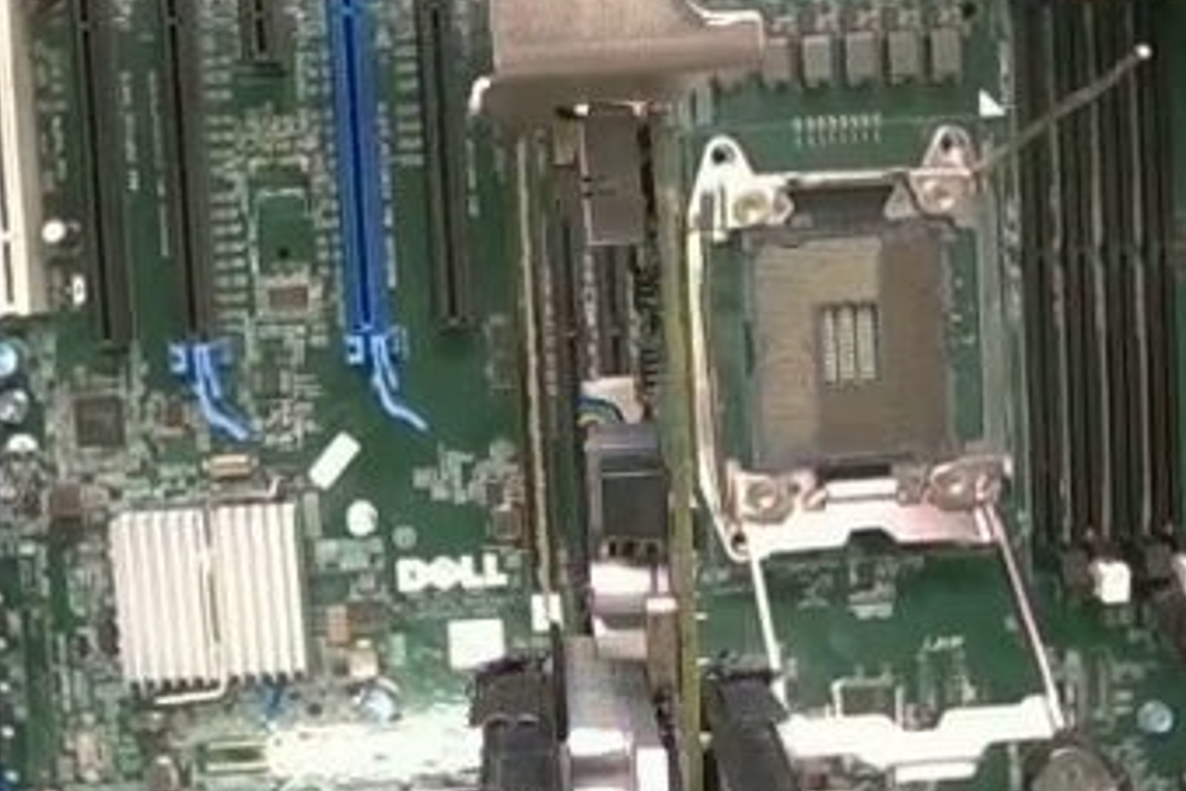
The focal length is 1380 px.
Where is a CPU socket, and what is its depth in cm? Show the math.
Location: (820, 281)
Opposite edges: (831, 172), (855, 532)
Span in pixels = √((855 - 831)² + (532 - 172)²) = 361 px
Real span ≈ 8.6 cm
Distance from the camera = focal length × real span / span in pixels = 1380 × 8.6 / 361 = 32.9 cm
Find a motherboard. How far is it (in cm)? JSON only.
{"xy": [316, 152], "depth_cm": 33.0}
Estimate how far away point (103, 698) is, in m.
0.33
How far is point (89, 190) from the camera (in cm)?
32.0
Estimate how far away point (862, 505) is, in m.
0.33
